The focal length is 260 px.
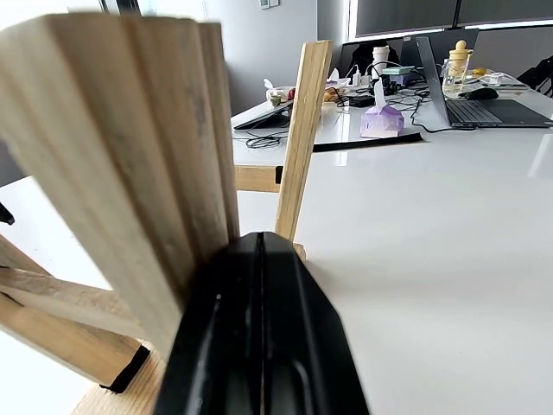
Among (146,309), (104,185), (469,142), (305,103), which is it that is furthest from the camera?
(469,142)

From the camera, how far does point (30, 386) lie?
0.236 meters

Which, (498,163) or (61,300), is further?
(498,163)

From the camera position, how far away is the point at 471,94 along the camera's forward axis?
92.3cm

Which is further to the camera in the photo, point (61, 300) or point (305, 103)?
point (305, 103)

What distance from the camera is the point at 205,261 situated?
78 millimetres

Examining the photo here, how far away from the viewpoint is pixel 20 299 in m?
0.161

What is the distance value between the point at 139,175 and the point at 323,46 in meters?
0.176

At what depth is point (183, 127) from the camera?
0.063 metres

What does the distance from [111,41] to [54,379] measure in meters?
0.312

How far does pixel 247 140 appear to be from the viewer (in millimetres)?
848

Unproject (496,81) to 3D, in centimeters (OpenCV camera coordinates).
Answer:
(93.8, -58.0, 106.5)

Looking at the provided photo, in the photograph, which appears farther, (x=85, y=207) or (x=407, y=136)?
(x=407, y=136)

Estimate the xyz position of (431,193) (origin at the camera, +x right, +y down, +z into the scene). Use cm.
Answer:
(27.5, -5.1, 44.0)

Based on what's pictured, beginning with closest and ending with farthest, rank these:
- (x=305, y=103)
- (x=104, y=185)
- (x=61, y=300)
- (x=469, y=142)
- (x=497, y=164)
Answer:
(x=104, y=185) → (x=61, y=300) → (x=305, y=103) → (x=497, y=164) → (x=469, y=142)

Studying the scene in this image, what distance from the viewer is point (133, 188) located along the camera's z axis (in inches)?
2.42

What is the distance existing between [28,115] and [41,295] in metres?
0.138

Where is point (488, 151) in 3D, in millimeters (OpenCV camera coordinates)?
(462, -150, 547)

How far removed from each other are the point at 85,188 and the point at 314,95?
0.174 metres

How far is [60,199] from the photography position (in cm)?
6.7

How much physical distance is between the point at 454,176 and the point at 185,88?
551mm

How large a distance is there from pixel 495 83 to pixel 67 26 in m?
1.486

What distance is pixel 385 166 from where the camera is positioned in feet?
1.810
